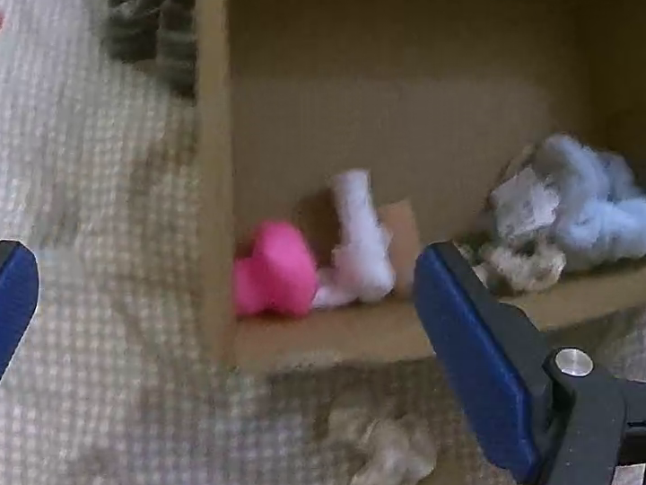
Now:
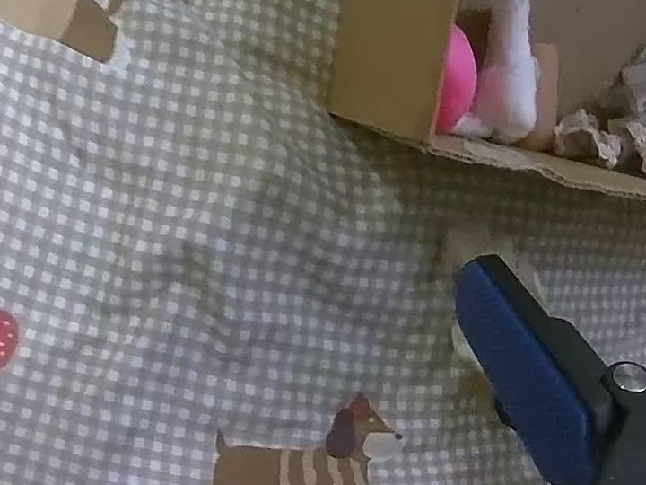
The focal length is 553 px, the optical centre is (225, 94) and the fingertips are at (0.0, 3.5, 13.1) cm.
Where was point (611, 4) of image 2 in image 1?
[467, 131]
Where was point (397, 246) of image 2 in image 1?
[275, 420]
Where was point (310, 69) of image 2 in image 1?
[180, 282]
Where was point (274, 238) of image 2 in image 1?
[166, 432]
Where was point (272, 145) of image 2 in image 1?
[145, 363]
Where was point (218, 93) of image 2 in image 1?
[98, 326]
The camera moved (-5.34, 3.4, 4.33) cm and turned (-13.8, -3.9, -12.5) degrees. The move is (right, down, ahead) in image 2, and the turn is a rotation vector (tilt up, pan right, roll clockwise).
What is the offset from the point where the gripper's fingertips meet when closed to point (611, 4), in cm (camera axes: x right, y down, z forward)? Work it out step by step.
In image 1: (467, 131)
Lens distortion: too large to triangulate
Depth ≈ 24.4 cm
Right of the camera ≈ 20.9 cm
Down from the camera ≈ -4.9 cm
From the fingertips = (right, down, depth) - fingertips = (20.9, -4.9, 24.4) - (0.0, 3.5, 13.1) = (20.9, -8.4, 11.3) cm
Between the fingers? no
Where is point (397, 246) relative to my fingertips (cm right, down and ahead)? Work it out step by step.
In image 1: (275, 420)
Lens distortion: too large to triangulate
Depth ≈ 19.6 cm
Right of the camera ≈ 6.5 cm
Down from the camera ≈ 5.7 cm
From the fingertips = (right, down, depth) - fingertips = (6.5, 5.7, 19.6) - (0.0, 3.5, 13.1) = (6.5, 2.2, 6.5) cm
Between the fingers? no
